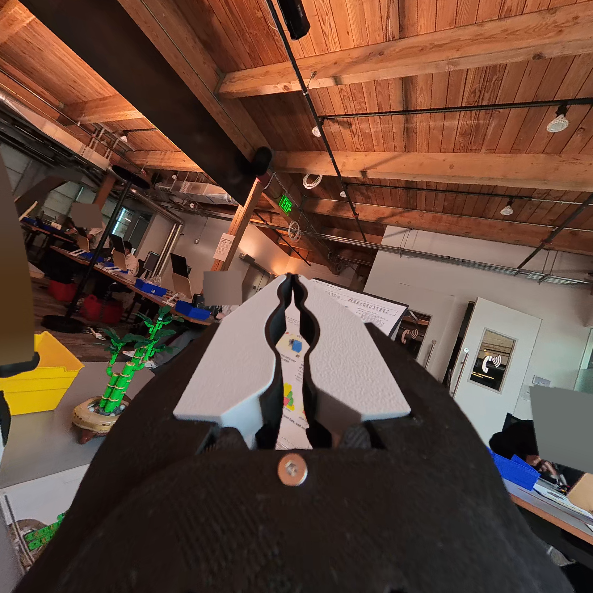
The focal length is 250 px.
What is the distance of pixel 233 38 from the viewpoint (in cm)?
250.5

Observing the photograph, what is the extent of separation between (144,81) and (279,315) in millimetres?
3387

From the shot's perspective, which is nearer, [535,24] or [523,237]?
[535,24]

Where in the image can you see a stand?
(359,308)

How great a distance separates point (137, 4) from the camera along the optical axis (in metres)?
2.175

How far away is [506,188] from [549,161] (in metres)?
0.611

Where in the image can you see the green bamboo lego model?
(124, 369)

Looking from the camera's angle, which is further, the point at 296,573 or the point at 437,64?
the point at 437,64

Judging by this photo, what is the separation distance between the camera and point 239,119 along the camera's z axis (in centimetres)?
333.6

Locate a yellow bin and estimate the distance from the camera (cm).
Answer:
(35,381), 47.3 cm

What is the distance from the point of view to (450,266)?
13.786 ft

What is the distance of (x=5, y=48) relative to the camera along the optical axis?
404.2 cm

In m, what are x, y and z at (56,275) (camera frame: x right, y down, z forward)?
(-3.693, -0.317, 3.836)

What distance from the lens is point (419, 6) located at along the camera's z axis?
5.831ft

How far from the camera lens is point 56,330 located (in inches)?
105.51

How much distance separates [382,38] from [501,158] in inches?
65.45

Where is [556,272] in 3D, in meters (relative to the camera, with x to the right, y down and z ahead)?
(3.773, -0.352, 3.611)

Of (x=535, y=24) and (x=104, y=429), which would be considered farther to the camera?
(x=535, y=24)

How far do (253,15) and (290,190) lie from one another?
2.501 metres

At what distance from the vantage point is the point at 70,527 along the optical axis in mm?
46
